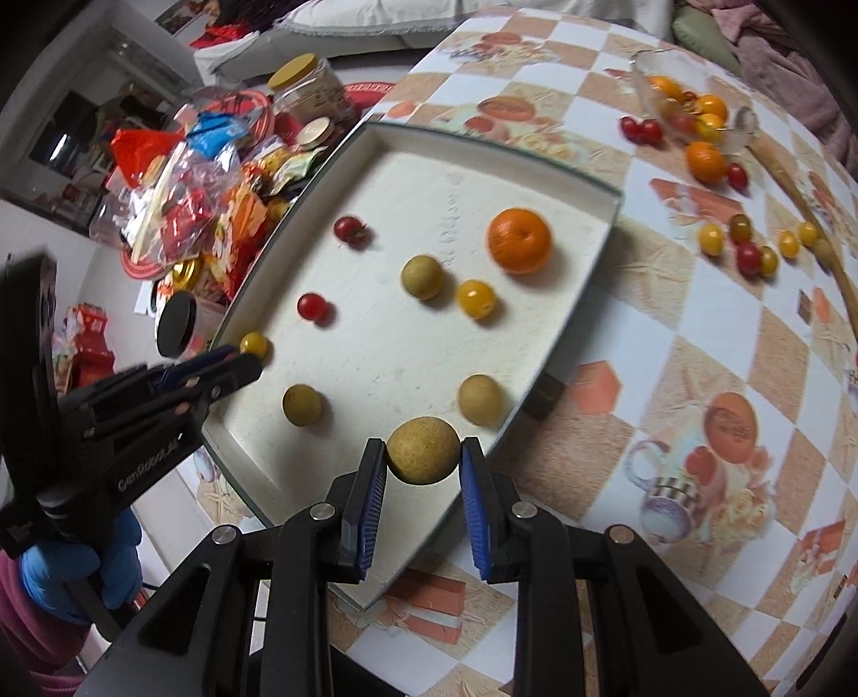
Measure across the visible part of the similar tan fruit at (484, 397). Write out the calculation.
True size ≈ 2.5 cm
Opposite edges: (471, 423), (494, 380)
Size in pixels = √((494 - 471)² + (423 - 380)²) = 49 px
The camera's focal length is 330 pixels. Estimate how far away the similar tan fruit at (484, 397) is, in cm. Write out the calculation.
Distance from the camera = focal length × true size / size in pixels = 330 × 2.5 / 49 = 16.8 cm
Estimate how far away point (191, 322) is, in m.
0.346
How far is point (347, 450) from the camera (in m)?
0.206
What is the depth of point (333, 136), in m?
0.478
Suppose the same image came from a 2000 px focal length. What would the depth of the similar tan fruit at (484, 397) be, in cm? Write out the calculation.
Distance from the camera = focal length × true size / size in pixels = 2000 × 2.5 / 49 = 102.0 cm
